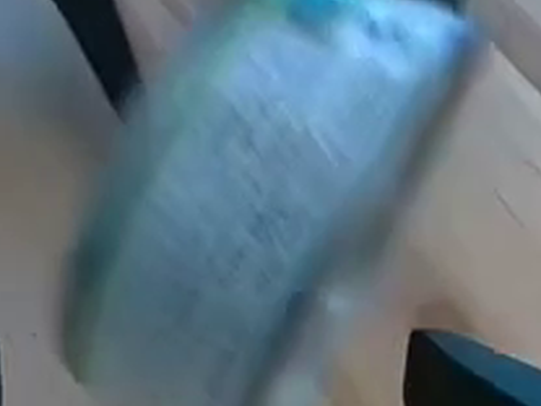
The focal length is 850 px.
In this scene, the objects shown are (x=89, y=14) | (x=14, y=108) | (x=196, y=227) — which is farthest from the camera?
(x=14, y=108)

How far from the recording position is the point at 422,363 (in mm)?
107

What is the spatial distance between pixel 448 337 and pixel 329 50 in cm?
4.3

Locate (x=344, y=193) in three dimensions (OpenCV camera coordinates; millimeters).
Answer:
(9, -1, 116)

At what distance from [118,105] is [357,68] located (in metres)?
0.063

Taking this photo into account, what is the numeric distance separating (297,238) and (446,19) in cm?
4.1

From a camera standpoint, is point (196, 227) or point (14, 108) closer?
point (196, 227)

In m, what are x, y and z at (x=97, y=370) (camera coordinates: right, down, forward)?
(-0.026, 0.025, 0.125)

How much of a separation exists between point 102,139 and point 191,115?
3.65 inches

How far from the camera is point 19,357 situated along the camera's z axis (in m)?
0.172

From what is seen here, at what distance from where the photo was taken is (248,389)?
119mm

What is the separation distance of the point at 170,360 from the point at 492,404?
0.047 m

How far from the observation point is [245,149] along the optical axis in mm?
119

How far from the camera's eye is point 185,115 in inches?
4.75

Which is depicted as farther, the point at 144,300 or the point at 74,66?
the point at 74,66

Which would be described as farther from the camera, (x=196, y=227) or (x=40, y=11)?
(x=40, y=11)

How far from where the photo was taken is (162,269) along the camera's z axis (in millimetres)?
118

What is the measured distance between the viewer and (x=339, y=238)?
0.381 ft

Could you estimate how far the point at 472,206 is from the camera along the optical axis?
0.213 meters

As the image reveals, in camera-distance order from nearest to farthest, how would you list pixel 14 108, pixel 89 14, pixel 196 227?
1. pixel 196 227
2. pixel 89 14
3. pixel 14 108

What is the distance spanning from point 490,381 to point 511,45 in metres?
0.173

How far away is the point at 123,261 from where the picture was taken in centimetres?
11.9

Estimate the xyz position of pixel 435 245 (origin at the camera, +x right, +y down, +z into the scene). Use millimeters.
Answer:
(37, 10, 205)
